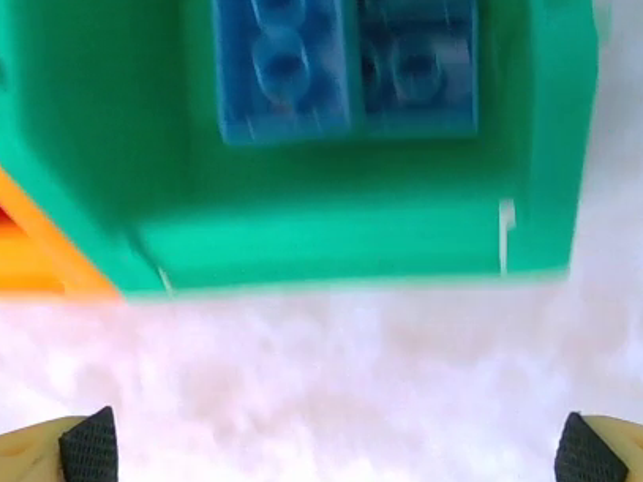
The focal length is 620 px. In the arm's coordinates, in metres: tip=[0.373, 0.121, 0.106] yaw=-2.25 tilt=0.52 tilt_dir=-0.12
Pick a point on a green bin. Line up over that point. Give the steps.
Green bin: pixel (299, 241)
Going straight down, the gripper lands at: (424, 323)
Error right in the picture ≈ -0.023 m
Error up in the picture ≈ 0.027 m
Picture right, in the arm's axes = (cos(yaw), sin(yaw)) = (cos(-2.25), sin(-2.25)) = (-0.628, -0.778)
Picture up, in the arm's axes = (-sin(yaw), cos(yaw)) = (0.778, -0.628)
Move = error right * picture right + error up * picture up = -0.023 * (-0.628, -0.778) + 0.027 * (0.778, -0.628) = (0.035, 0.001) m
Target = tip + move = (0.373, 0.121) + (0.035, 0.001) = (0.408, 0.122) m
Distance to move = sqrt(0.035^2 + 0.001^2) = 0.035 m
Lined up already (within 0.02 m)? 0.035 >= 0.02, so no
